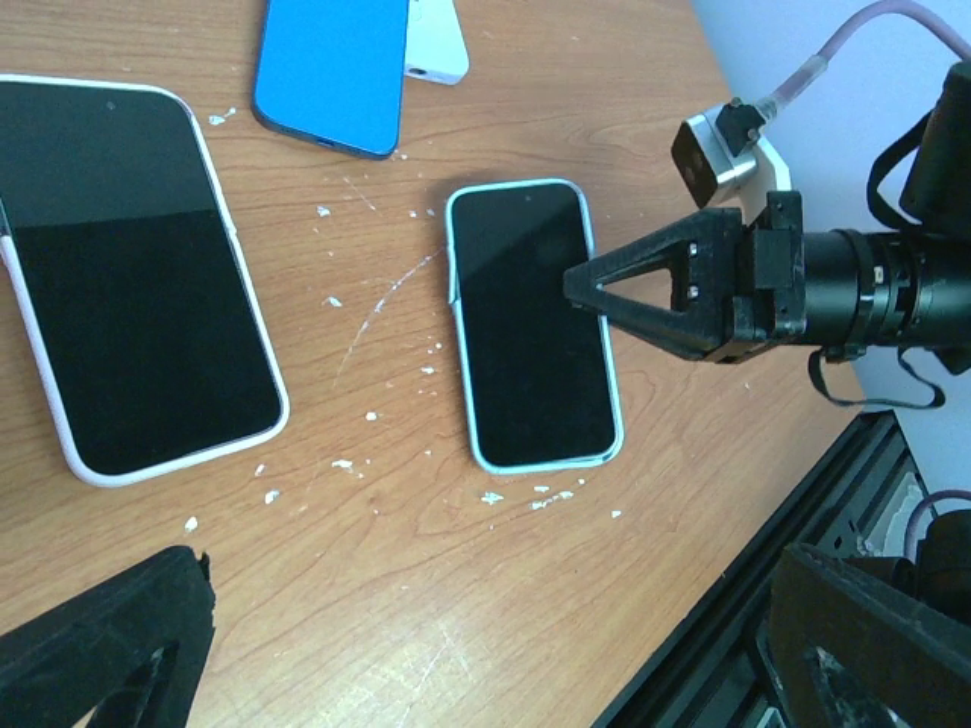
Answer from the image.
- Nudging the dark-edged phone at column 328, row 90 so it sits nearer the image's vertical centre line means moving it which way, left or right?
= right
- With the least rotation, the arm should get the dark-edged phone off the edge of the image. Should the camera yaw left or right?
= right
